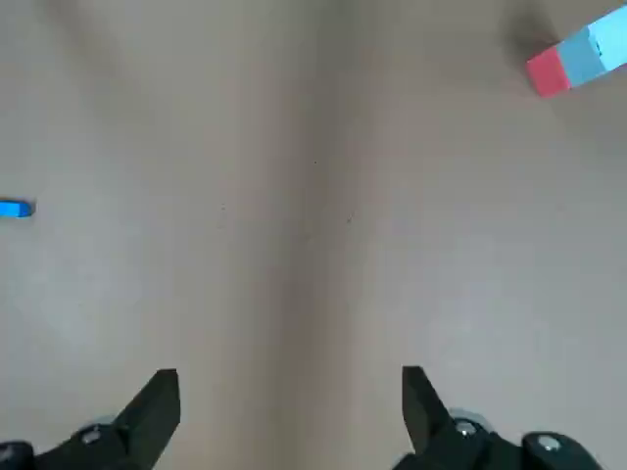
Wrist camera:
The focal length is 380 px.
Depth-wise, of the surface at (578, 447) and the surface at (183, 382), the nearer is the surface at (578, 447).
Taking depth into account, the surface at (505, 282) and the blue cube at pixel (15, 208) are 73.8 centimeters apart.
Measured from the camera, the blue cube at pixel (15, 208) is 54.9 centimeters away.
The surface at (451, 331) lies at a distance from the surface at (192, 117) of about 50.8 centimeters.
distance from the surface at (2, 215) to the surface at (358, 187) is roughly 53.9 centimeters
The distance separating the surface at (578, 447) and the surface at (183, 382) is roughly 59.9 centimeters.
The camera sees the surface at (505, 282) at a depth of 57.8 centimeters.
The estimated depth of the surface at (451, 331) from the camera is 58.5 centimeters.
